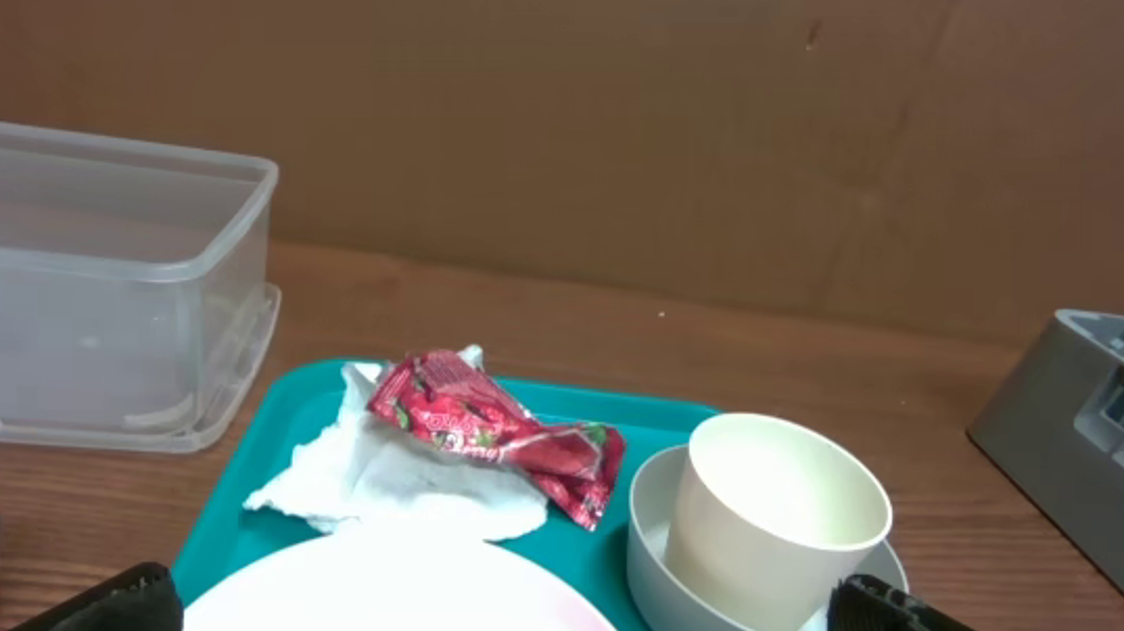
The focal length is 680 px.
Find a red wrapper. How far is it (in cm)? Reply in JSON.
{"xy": [437, 400], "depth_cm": 33.1}
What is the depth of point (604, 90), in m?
0.54
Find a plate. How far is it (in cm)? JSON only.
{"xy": [448, 600], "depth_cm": 28.4}
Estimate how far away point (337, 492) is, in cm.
32.3
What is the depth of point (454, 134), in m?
0.55
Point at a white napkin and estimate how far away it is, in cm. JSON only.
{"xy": [368, 475], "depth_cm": 33.4}
